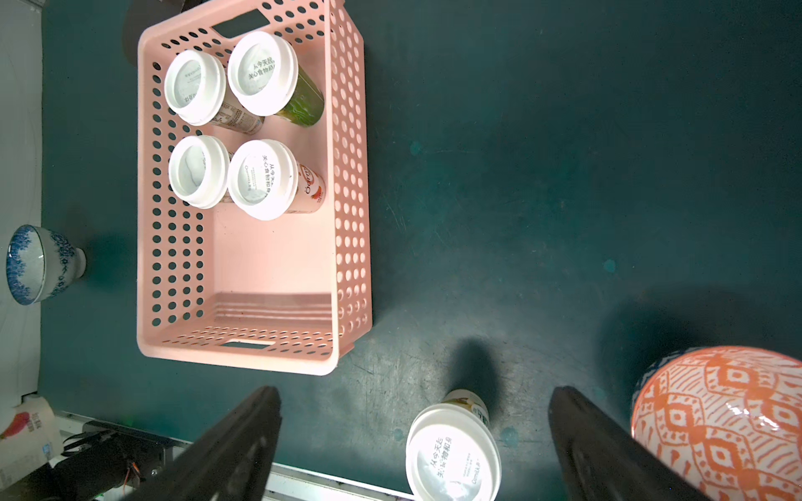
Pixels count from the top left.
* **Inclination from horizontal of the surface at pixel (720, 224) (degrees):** 0 degrees
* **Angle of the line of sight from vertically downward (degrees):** 20 degrees
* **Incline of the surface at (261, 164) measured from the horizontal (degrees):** 11 degrees
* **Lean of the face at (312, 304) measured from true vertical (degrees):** 89 degrees
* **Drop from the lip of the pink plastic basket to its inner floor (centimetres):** 9 centimetres
